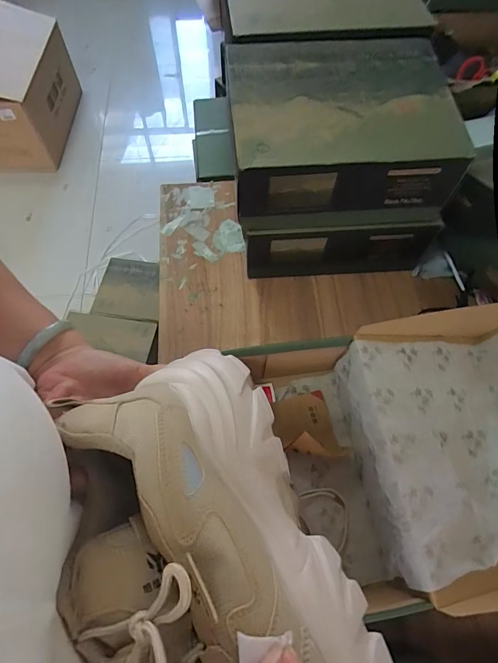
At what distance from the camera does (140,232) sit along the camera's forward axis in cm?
179.5

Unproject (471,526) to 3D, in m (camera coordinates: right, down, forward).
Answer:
(0.260, 0.229, 0.451)

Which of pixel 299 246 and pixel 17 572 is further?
pixel 299 246

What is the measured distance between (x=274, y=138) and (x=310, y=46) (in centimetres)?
21.2

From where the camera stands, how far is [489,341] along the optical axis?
603 millimetres

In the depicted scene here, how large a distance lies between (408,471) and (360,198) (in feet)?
1.263

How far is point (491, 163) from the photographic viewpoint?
2.039ft

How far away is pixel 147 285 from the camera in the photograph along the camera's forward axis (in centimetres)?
145.1

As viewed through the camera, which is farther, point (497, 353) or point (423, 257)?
point (423, 257)

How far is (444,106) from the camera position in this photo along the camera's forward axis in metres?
0.574

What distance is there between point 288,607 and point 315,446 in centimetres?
34.9

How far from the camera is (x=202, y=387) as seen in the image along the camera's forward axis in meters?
0.271

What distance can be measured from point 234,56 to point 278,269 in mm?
343

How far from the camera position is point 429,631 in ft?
1.595

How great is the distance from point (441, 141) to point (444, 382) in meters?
0.378

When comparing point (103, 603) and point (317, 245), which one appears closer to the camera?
point (103, 603)

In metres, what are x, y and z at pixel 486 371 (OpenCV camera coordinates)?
(0.361, 0.060, 0.586)

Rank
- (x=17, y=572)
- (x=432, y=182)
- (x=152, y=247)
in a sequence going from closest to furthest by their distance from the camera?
(x=17, y=572), (x=432, y=182), (x=152, y=247)

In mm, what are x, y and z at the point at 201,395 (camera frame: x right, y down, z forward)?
(-33, 45, 266)

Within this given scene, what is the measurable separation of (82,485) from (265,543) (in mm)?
124

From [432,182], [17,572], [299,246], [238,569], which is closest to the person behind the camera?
[17,572]

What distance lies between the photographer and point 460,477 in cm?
47.5

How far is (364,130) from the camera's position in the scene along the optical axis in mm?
542
